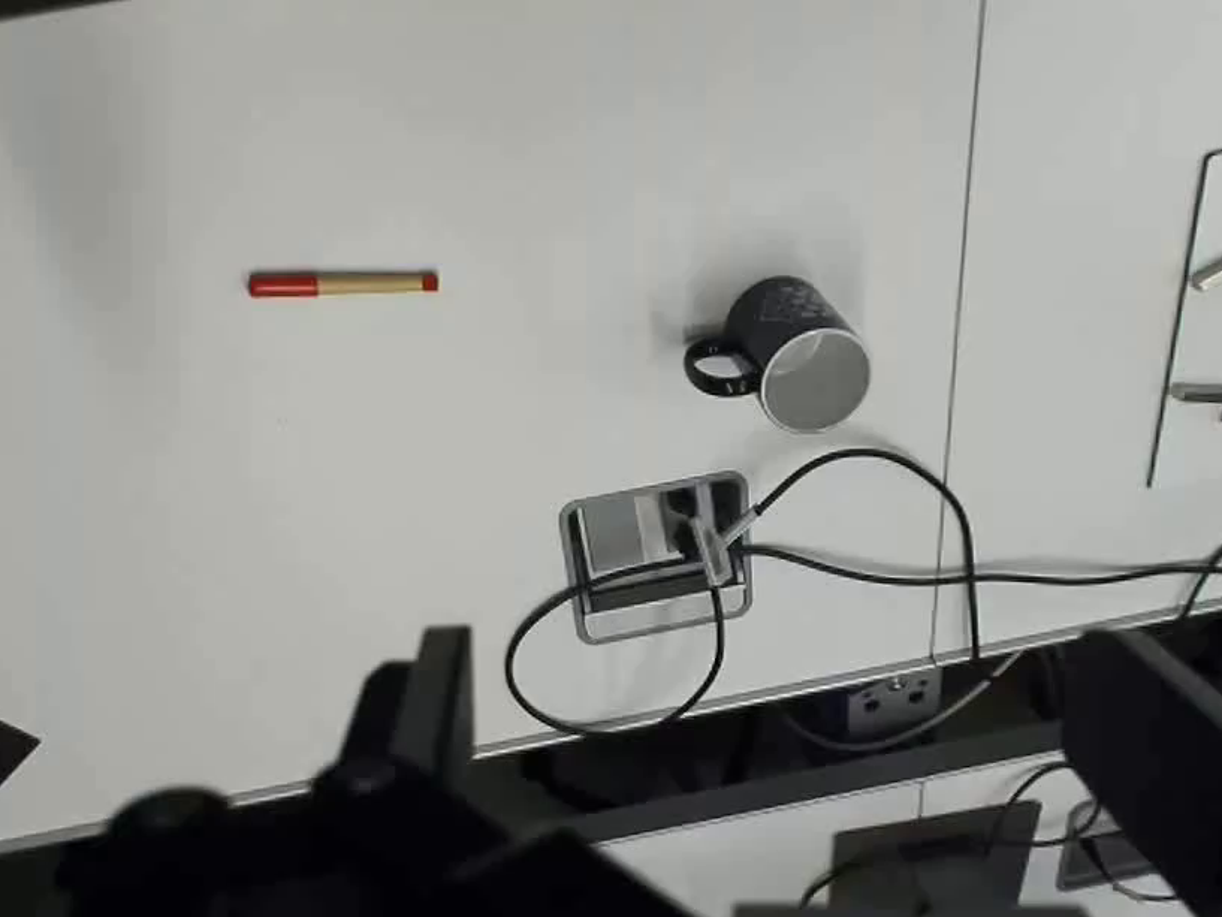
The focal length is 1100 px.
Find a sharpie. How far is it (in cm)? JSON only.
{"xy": [371, 281], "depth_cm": 78.2}
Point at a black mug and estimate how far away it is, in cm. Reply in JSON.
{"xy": [777, 332], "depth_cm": 76.8}
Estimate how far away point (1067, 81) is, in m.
0.756
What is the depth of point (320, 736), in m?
1.015
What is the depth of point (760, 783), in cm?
112.3
